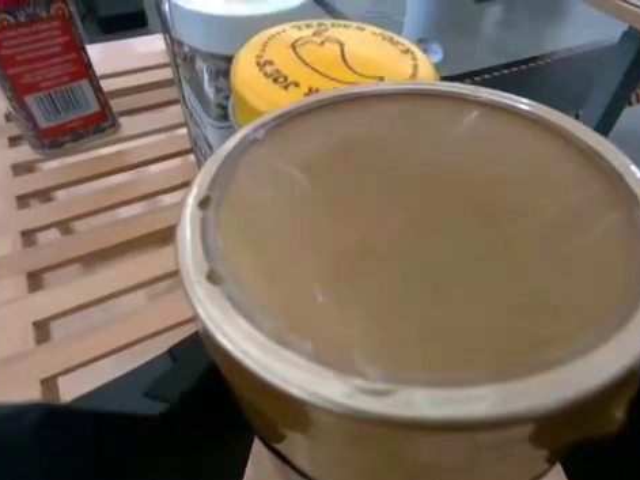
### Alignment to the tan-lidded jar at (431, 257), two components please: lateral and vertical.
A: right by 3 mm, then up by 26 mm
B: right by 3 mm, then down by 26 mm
A: right by 3 mm, then up by 26 mm

